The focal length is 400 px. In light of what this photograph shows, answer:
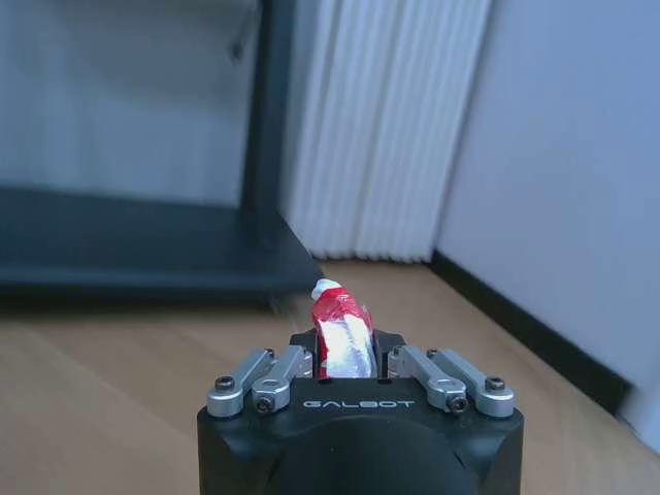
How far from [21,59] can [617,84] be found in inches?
40.79

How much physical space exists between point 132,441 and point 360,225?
0.630m

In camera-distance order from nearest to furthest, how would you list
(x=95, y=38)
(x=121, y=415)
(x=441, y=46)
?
1. (x=121, y=415)
2. (x=95, y=38)
3. (x=441, y=46)

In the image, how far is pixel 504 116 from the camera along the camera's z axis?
32.90 inches

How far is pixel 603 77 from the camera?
2.157 feet

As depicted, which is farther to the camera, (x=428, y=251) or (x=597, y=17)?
(x=428, y=251)

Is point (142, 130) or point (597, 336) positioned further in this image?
point (142, 130)

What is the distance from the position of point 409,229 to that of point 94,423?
728 mm

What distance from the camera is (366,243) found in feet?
3.021

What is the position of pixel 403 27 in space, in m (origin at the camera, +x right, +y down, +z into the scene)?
(0.160, -0.452, 0.809)

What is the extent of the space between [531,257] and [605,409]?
28.0 cm

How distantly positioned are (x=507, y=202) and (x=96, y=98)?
850 mm

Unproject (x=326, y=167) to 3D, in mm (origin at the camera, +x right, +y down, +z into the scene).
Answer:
(4, -175, 851)

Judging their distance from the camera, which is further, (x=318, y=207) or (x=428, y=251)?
(x=428, y=251)

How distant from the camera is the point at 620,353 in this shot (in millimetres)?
606

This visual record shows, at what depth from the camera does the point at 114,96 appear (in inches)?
31.70

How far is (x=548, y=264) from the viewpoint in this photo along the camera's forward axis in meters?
0.733

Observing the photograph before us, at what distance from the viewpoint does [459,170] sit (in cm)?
92.3

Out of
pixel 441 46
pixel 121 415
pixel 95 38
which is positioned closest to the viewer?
pixel 121 415

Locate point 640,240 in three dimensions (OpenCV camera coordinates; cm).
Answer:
(47.0, -1.5, 59.3)

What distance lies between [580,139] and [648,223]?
18.5 cm

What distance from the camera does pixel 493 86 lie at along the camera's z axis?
2.841 feet

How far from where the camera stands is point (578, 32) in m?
0.700
